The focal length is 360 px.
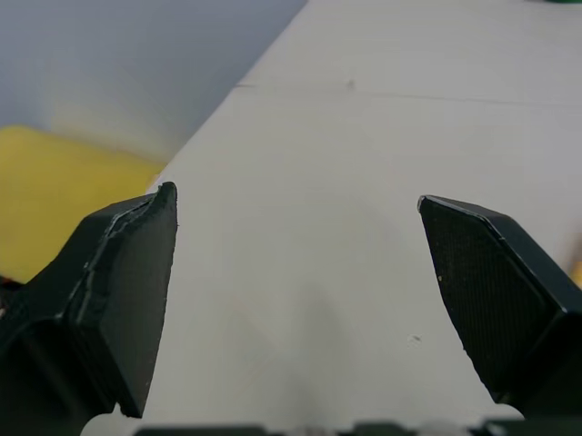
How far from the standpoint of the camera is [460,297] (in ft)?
0.26

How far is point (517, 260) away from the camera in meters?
0.06

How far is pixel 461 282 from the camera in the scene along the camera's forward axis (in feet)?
0.26

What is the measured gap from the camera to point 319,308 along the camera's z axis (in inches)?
6.45

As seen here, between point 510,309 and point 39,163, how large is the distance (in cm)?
106.1

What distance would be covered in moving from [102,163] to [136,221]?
0.91 m

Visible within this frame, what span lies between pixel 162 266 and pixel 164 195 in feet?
0.06

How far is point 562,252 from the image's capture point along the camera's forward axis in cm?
18.1

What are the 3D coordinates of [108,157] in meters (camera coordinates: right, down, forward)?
(-0.446, -0.147, 0.868)

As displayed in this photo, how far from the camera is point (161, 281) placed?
0.269ft

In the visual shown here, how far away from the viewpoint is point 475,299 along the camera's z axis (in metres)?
0.07

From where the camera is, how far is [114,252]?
0.06 m

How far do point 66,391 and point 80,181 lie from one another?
2.982 ft

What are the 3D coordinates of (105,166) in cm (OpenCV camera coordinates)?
(-44.3, -12.2, 85.1)

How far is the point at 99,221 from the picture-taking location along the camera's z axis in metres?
0.07

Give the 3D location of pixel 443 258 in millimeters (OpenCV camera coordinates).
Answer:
(38, 10, 89)

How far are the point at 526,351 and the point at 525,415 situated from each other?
0.53 inches
